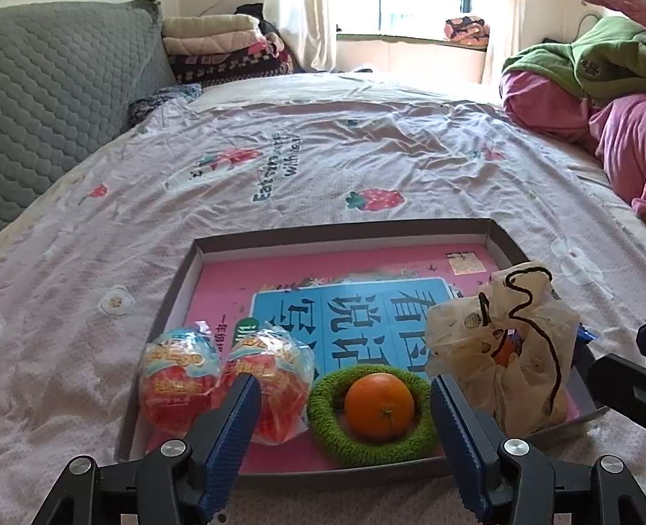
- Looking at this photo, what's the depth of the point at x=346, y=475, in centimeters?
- 13.9 cm
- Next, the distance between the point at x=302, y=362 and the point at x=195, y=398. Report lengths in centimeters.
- 6.5 cm
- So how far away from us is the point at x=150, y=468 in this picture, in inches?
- 2.4 in
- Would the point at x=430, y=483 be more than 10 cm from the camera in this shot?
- yes
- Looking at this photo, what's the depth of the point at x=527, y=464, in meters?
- 0.058 m
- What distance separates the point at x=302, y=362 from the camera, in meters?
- 0.187 m
